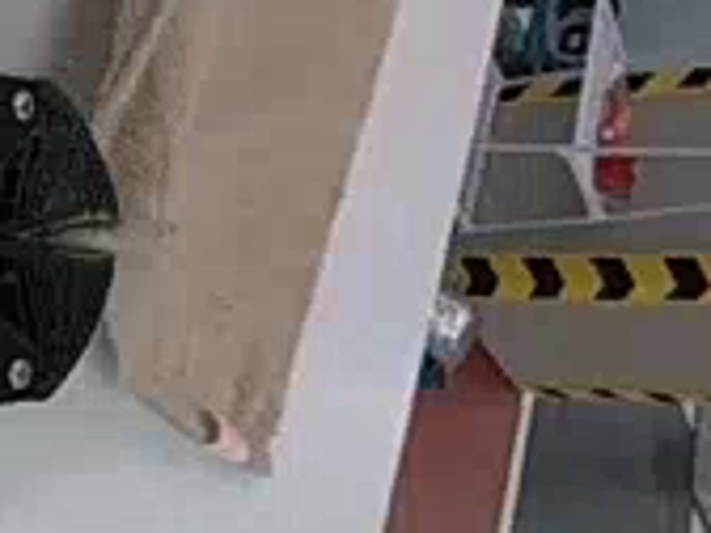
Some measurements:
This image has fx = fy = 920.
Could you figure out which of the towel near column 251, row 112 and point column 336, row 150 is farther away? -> point column 336, row 150
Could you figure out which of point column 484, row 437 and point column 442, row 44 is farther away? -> point column 484, row 437
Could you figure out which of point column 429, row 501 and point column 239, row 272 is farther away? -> point column 429, row 501
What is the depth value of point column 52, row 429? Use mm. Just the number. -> 369
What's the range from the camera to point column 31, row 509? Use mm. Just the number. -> 359
